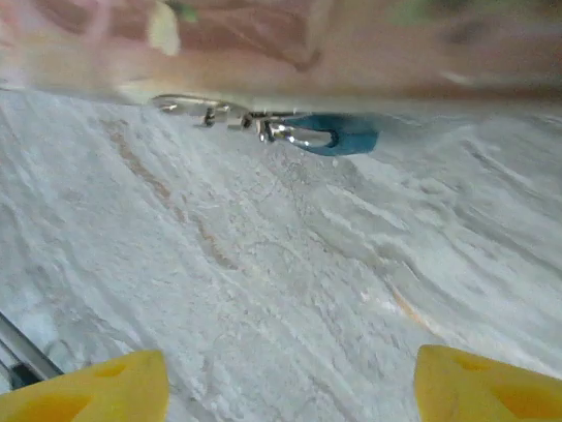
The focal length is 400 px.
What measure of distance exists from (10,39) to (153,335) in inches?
7.32

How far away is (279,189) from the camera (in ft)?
0.55

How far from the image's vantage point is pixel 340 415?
0.17 metres

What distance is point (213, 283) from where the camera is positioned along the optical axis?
202mm

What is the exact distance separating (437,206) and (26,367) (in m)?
0.43

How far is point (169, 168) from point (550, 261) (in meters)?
0.17

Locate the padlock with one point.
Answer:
(345, 133)

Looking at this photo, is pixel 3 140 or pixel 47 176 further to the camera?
pixel 3 140

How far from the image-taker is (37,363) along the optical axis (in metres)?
0.38

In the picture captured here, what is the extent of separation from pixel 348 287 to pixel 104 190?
0.555 ft

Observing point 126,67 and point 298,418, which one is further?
point 298,418

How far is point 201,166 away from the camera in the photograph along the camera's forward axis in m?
0.19

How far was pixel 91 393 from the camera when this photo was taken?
72 millimetres

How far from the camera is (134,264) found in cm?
24.2

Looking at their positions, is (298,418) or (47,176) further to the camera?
(47,176)

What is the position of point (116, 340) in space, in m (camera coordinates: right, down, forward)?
(-0.112, 0.088, 0.273)

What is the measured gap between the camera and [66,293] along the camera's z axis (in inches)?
12.11

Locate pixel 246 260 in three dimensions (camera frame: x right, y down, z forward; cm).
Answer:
(-1.6, 2.2, 18.5)
